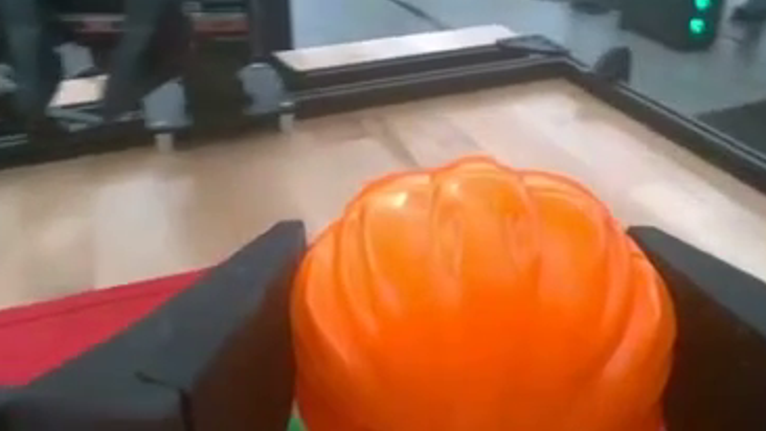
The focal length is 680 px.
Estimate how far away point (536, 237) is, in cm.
8.5
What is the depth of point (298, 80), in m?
0.662
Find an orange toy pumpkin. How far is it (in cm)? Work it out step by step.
Location: (482, 337)
Edges: (294, 345), (672, 345)
Apparent size = 672 − 294 = 378 px
Physical size ≈ 4.7 cm
Distance from the camera = focal length × physical size ÷ apparent size = 680 × 4.7 ÷ 378 = 8.5 cm
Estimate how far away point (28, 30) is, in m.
0.371
